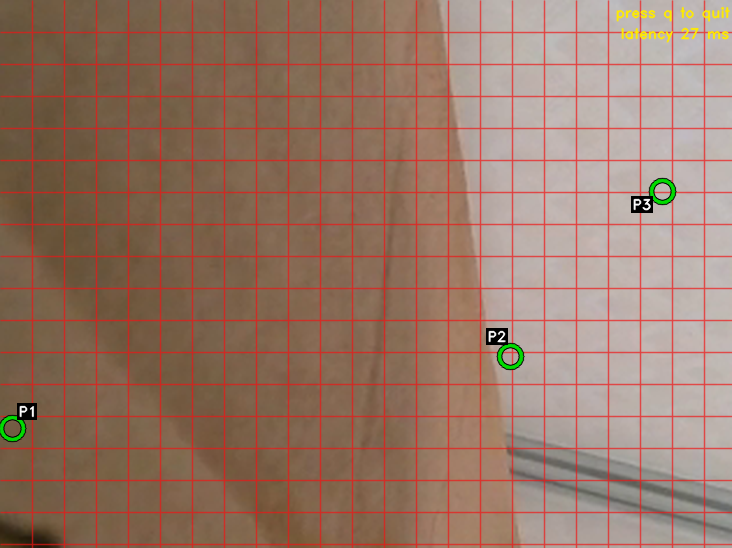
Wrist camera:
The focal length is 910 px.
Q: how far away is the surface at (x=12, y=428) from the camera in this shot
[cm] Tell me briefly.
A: 5.0 centimetres, roughly.
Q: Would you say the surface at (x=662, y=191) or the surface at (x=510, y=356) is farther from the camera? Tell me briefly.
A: The surface at (x=510, y=356), I'd say.
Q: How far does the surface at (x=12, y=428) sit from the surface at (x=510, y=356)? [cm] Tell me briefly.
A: Close to 74.7 centimetres.
